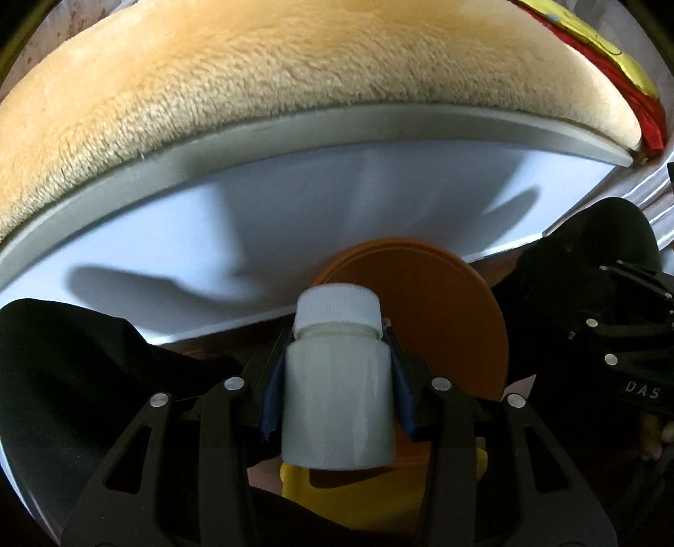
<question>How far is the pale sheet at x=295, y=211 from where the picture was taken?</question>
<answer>approximately 18 centimetres</answer>
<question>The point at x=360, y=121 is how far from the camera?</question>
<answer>approximately 10 centimetres</answer>
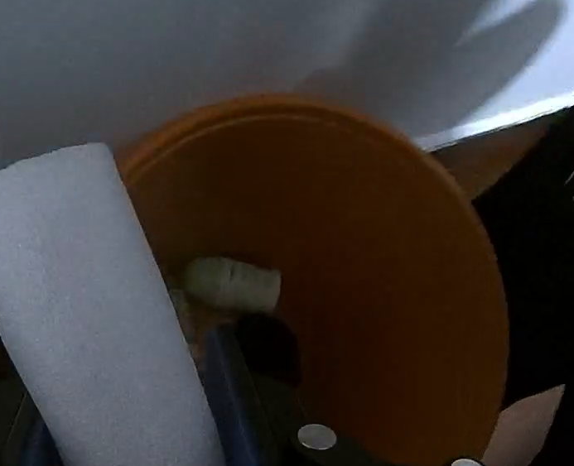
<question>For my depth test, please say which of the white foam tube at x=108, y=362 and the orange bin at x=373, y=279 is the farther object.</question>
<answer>the orange bin</answer>
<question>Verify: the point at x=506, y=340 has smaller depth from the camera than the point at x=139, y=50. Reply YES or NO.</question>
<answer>NO</answer>
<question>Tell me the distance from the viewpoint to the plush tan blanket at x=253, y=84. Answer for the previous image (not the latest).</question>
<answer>approximately 6 centimetres</answer>
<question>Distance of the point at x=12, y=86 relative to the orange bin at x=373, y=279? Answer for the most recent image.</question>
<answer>approximately 29 centimetres</answer>
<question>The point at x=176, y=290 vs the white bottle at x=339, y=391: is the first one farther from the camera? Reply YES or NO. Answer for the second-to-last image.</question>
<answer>YES</answer>
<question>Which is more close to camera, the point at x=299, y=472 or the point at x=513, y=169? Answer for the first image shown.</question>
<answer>the point at x=513, y=169</answer>
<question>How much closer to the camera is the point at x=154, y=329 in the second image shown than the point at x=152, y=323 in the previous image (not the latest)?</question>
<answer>20 centimetres</answer>
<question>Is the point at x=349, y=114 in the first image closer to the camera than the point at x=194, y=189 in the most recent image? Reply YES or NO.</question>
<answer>YES</answer>
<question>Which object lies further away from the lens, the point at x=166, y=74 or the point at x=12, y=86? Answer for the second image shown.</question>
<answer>the point at x=166, y=74</answer>
